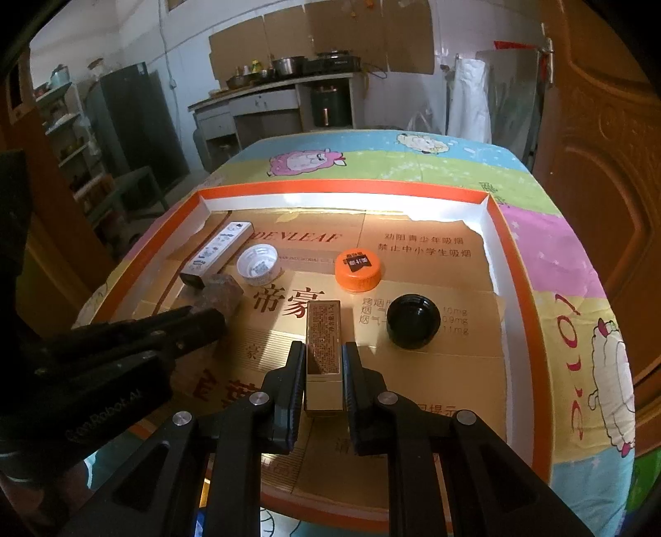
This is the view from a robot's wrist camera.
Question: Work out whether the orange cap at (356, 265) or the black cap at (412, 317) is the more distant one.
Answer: The orange cap is more distant.

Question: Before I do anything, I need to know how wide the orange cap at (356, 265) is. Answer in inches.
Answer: Around 1.1 in, I'd say.

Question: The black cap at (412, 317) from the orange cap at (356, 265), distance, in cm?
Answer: ~4.8 cm

